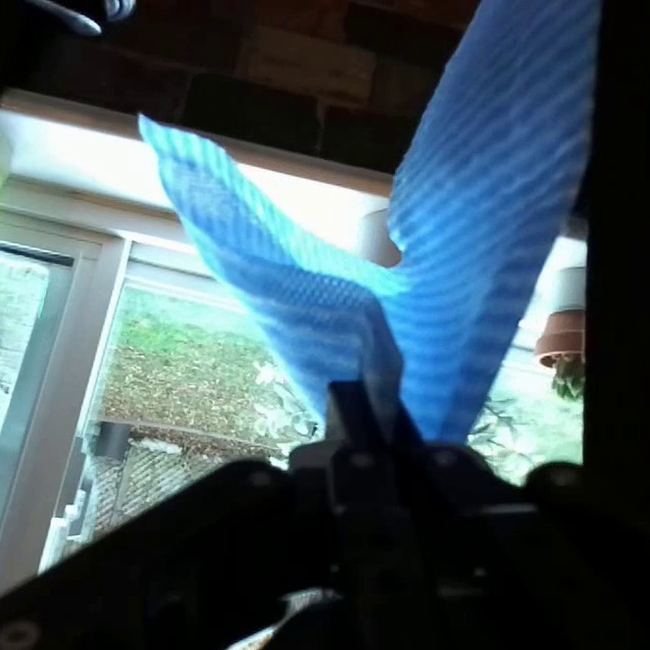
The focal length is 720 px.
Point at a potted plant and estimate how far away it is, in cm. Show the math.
Pixel: (560, 344)
Endpoints: (560, 271), (560, 397)
Size in pixels = 397 - 271 = 126 px
Actual size ~ 9.1 cm
Depth = focal length * actual size / size in pixels = 720 * 9.1 / 126 = 52.0 cm
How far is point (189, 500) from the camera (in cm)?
11.4
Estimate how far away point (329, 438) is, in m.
0.151
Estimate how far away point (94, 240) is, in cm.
56.9
